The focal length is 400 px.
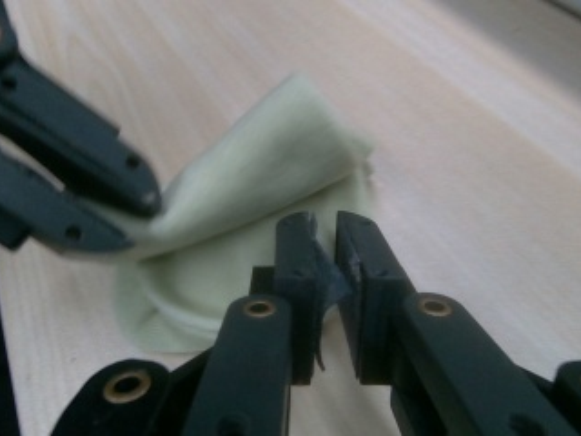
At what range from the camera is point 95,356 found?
0.130 m

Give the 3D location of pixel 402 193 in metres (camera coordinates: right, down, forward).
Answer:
(0.039, -0.009, 0.138)

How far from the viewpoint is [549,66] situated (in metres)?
0.152

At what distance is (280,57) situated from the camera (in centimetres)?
18.4

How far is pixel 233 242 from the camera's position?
11.7 cm

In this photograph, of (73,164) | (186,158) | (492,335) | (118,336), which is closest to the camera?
(73,164)

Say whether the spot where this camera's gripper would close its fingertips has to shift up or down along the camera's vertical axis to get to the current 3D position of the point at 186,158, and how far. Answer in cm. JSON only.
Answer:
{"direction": "up", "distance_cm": 3.1}

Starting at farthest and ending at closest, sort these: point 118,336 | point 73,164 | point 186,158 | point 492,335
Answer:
point 186,158 > point 118,336 > point 492,335 > point 73,164

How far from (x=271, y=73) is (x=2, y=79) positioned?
0.395 ft

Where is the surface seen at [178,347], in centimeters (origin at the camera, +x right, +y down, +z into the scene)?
(-3.3, 3.9, 11.7)

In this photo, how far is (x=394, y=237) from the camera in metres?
0.131

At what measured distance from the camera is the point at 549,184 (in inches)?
5.10

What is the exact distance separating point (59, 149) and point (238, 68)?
0.401 feet

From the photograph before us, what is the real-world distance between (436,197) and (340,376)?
0.067 metres

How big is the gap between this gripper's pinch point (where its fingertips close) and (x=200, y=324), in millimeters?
42

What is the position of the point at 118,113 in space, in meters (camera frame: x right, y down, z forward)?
(-0.081, -0.049, 0.185)

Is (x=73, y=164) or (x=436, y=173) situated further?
(x=436, y=173)

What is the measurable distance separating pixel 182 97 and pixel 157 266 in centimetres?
9.1

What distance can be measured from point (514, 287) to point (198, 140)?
12.9cm

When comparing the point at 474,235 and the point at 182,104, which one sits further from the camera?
the point at 182,104

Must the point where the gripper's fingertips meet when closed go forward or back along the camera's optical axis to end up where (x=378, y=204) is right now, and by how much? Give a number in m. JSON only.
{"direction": "forward", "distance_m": 0.025}

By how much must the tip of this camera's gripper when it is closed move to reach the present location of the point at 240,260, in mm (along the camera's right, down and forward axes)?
(-22, 6, 4)

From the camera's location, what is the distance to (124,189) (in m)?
0.086

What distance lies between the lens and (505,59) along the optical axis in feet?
0.518

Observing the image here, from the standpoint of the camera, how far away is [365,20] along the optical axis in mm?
185

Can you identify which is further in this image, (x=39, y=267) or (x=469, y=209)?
(x=39, y=267)

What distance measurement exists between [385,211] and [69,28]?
217 millimetres
